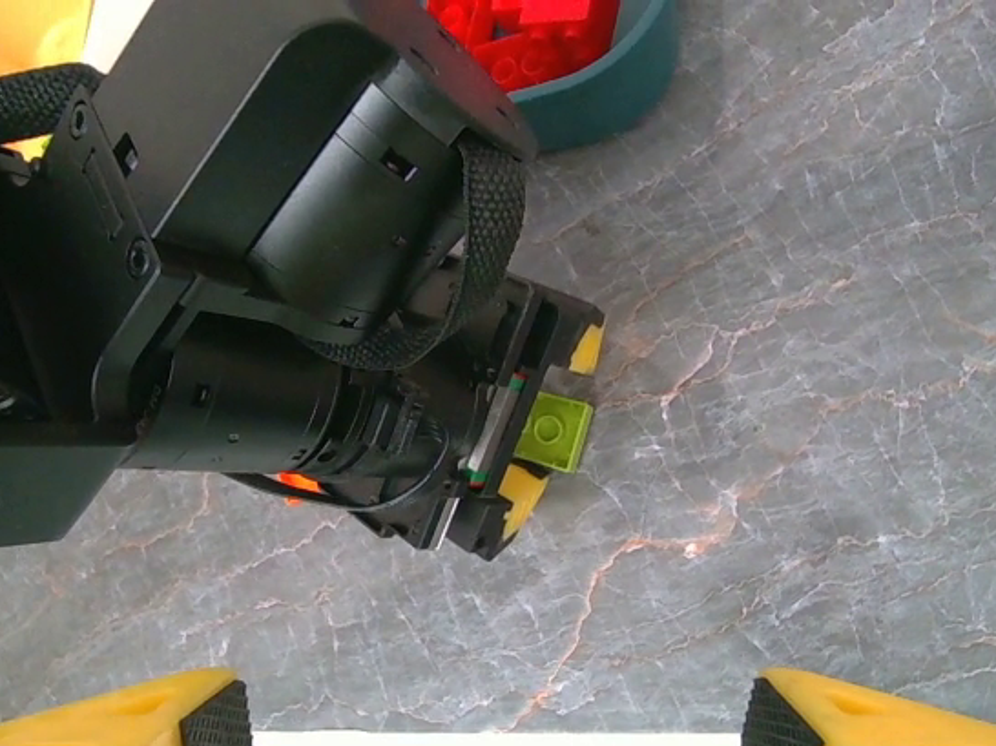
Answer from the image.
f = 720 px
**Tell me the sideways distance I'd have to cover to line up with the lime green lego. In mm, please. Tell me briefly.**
Best guess: 26mm to the right.

